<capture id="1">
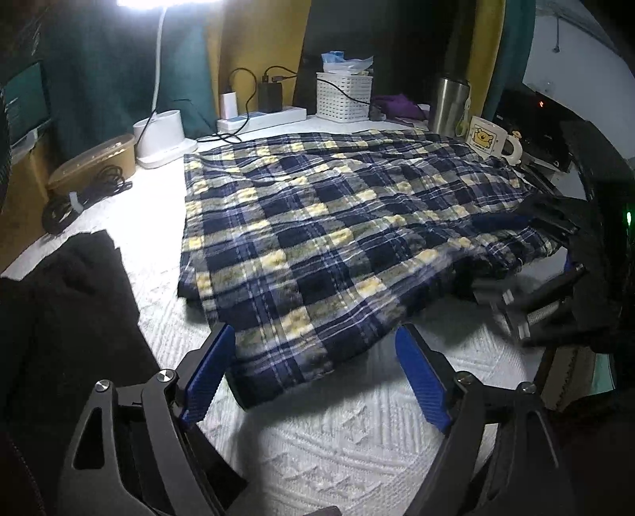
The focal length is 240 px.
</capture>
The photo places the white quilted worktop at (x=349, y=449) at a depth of 9 centimeters.
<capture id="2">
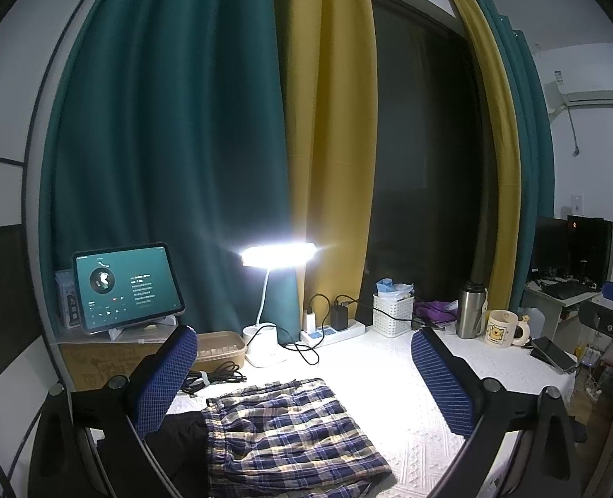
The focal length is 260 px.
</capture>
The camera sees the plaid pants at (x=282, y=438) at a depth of 30 centimeters.
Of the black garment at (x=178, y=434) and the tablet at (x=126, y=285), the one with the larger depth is the tablet.
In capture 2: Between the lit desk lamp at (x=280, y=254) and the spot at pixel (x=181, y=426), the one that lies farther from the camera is the lit desk lamp at (x=280, y=254).
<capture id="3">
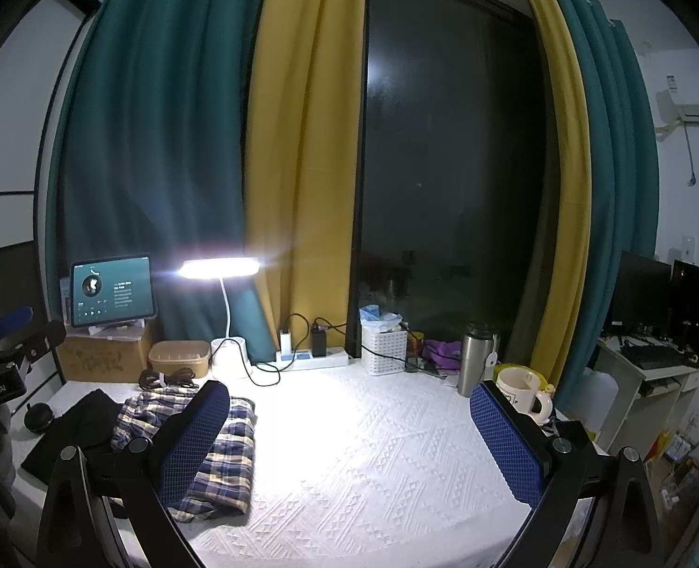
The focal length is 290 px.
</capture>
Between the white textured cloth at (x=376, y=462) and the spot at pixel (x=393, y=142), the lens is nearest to the white textured cloth at (x=376, y=462).
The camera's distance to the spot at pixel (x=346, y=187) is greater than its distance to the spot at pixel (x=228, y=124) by 13 centimeters.
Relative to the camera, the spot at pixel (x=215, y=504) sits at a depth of 27 centimeters.
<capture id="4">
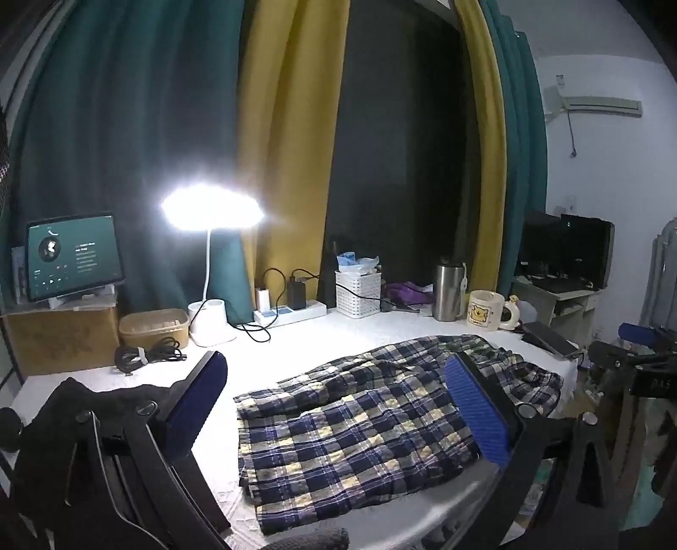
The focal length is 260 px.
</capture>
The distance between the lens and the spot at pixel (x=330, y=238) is 70 centimeters.
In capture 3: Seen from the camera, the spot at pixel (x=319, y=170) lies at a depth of 61 centimeters.
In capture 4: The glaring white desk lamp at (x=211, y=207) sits 39 centimeters from the camera.
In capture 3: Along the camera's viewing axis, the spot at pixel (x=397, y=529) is 27 centimeters out.
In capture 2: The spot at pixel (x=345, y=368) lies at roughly 55 centimeters from the camera.
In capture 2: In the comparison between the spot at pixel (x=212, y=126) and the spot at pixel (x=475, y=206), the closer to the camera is the spot at pixel (x=212, y=126).
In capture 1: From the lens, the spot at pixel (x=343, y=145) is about 31 centimeters away.
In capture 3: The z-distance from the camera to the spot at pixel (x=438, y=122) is 75 centimeters.
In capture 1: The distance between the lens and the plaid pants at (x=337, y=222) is 18 centimeters.
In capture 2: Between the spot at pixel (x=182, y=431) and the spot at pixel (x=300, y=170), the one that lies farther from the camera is the spot at pixel (x=300, y=170).
